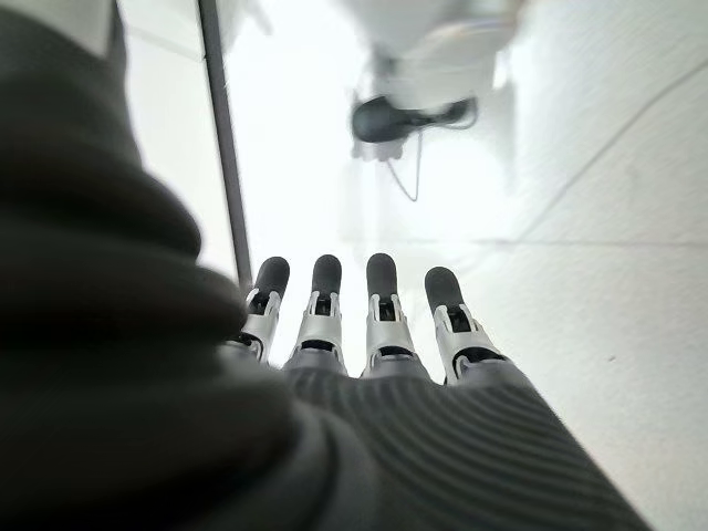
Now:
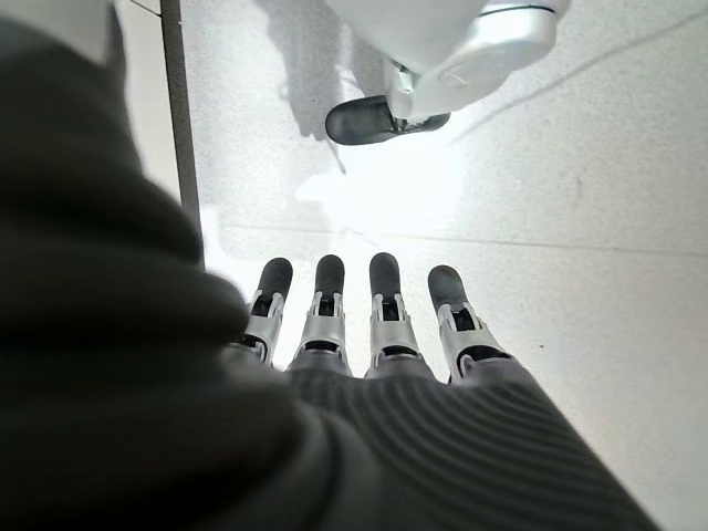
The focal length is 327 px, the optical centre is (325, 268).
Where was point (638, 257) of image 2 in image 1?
out of view
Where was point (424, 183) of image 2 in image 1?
[457, 185]
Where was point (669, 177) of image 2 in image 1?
out of view
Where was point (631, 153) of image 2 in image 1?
[690, 135]
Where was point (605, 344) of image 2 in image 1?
[690, 356]
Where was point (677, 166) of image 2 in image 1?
out of view
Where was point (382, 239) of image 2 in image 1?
[417, 245]
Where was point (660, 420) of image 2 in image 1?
out of view
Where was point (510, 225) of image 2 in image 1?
[558, 223]
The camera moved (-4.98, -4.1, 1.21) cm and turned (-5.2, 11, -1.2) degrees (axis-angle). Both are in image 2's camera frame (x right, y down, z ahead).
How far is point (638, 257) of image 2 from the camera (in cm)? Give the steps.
Match in image 1: out of view, so can't triangulate
Depth ≈ 55.5 cm
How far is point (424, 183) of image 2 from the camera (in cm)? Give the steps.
Match in image 1: (457, 185)
Lens distortion: small
Corrected for the turn = (457, 185) rotated by (5.2, -11, 1.2) degrees = (393, 160)
Shift in x = 393 − 424 = -31 px
Pixels from centre = 393 − 325 = 68 px
Depth = (focal length × move right − pixels from centre × move ahead) / shift = (327 × (-4.98) − 68 × 1.21) / (-31) = (-1628.46 − 82.28) / (-31) = -1710.74 / (-31) = 55.2 cm
